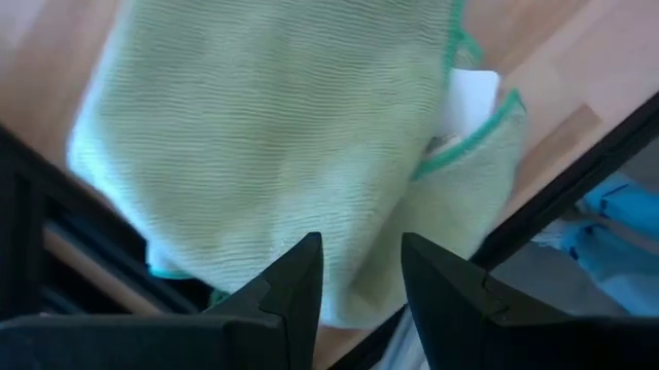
In this image, the depth of point (478,26) is roughly 18cm.
The camera sees point (185,88) at a depth of 15cm.
Of point (563,173) and point (370,291), the one nearer the lens is point (370,291).
From the viewpoint of this photo, point (472,116) is 16cm away.
Measured from the camera, point (123,95) is 14cm away.
The real-world distance between point (185,88) and point (370,291) is approximately 13cm.
Point (316,192) appears at a camera distance of 15cm.
